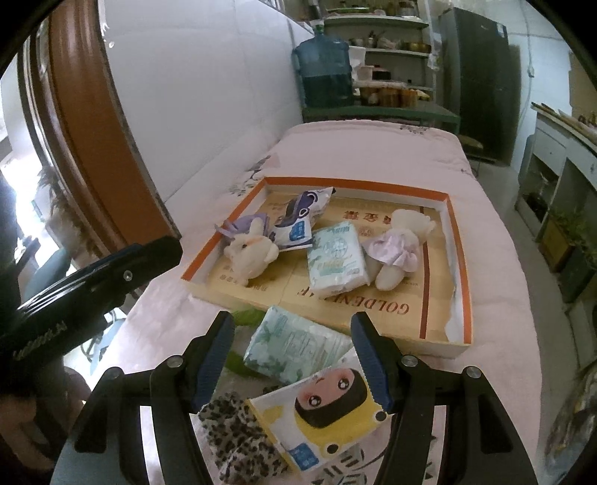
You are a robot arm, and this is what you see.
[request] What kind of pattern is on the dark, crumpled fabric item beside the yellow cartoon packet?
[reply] Black-and-white spotted, like leopard print
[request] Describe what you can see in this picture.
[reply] Your black gripper is reaching over a surface covered with pale pink cloth, where an orange-rimmed shallow box holds plush toys and small packets, with more packets and a spotted fabric item in front of it and a large blue water bottle and shelves in the background.
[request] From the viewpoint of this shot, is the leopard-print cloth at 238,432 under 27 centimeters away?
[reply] yep
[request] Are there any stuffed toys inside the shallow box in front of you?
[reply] Yes, there are
